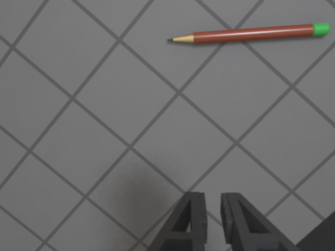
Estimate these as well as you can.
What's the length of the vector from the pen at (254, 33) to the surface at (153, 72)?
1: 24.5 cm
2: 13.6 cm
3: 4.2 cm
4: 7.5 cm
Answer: 4
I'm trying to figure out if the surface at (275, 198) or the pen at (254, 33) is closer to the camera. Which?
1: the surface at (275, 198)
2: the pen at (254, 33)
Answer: 2
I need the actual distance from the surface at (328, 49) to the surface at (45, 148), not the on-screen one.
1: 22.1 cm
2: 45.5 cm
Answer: 1
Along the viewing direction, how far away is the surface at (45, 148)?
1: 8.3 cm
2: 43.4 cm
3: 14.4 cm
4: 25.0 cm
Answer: 4
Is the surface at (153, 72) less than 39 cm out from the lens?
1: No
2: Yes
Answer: 2
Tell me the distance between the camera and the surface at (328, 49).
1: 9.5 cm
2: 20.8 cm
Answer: 2
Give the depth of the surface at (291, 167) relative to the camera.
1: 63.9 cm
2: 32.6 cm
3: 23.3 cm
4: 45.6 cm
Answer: 3
